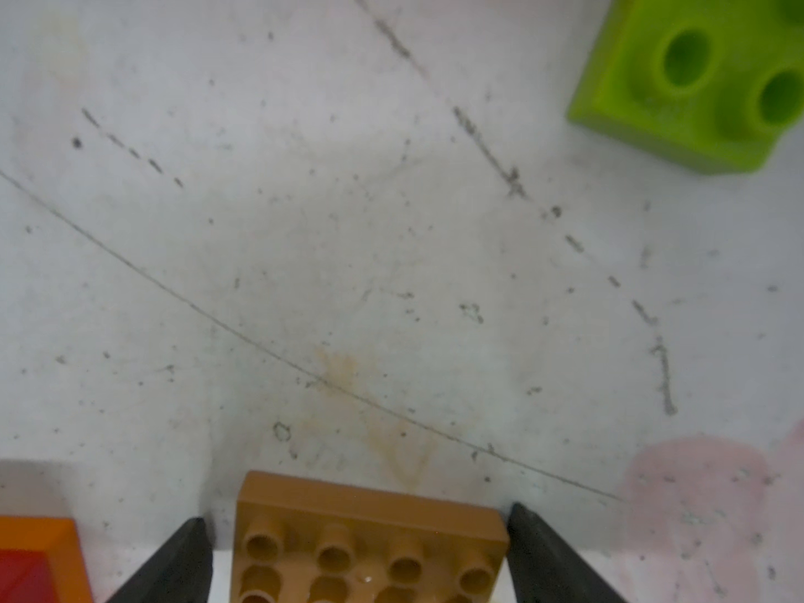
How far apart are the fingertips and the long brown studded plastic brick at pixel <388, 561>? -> 11 mm
